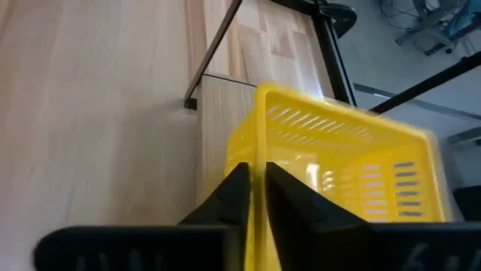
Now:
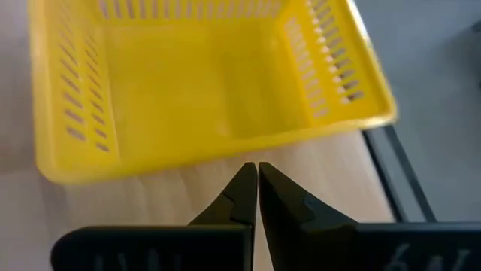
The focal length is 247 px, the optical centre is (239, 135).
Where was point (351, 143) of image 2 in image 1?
hidden
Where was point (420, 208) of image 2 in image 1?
out of view
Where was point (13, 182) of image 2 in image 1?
hidden
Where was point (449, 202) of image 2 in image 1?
out of view
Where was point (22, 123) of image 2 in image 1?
[142, 181]
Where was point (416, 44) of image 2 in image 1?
hidden
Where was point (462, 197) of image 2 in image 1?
out of view
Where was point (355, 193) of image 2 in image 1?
out of view
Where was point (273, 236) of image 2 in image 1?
on the gripper
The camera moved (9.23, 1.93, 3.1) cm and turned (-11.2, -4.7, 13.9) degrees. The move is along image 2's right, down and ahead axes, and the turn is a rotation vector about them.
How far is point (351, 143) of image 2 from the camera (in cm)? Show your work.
Same point in image 1: hidden, so can't triangulate
Depth ≈ 19.9 cm
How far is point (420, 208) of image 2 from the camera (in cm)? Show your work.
Same point in image 1: out of view, so can't triangulate
Depth ≈ 125.7 cm
